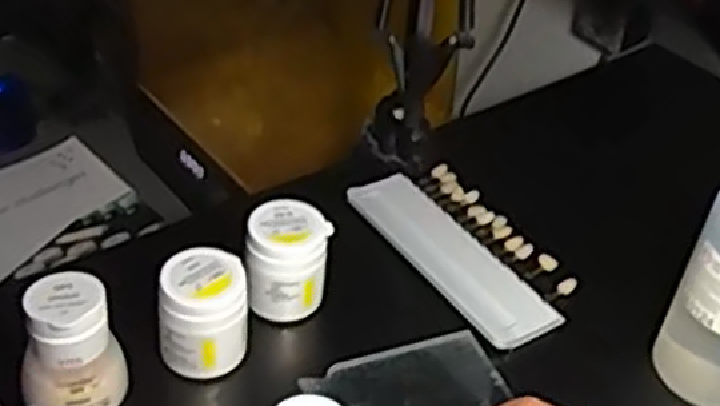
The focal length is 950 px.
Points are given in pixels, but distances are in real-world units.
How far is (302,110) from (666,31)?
0.320 m

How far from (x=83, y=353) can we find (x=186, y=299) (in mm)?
54

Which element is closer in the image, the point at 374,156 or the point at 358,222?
the point at 358,222

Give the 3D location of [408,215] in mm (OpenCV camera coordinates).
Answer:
(31, 8, 603)

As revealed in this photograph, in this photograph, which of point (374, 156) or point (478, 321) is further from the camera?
point (374, 156)

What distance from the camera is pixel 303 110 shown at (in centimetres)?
81.9

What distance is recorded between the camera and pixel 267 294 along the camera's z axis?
1.667 feet

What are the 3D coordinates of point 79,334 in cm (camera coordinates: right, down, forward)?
(-12.8, 6.0, 43.2)

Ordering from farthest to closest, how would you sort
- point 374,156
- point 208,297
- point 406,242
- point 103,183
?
point 103,183, point 374,156, point 406,242, point 208,297

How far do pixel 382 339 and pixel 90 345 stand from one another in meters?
0.158

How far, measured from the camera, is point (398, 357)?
0.508 metres

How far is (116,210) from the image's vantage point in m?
0.867

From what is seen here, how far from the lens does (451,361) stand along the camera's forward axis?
50.8 cm

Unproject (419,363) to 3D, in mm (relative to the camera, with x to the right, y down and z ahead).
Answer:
(32, 85, 506)

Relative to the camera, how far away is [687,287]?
48.7 cm

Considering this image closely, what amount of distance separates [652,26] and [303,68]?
0.303 m

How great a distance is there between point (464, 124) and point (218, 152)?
0.246 meters

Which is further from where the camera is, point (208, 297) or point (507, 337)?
point (507, 337)

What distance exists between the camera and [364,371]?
0.500m

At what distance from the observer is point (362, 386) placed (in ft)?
1.614

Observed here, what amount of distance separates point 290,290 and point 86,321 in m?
0.117

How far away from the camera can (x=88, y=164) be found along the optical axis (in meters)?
0.895

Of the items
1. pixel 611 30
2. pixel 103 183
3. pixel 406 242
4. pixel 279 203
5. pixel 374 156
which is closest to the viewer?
pixel 279 203
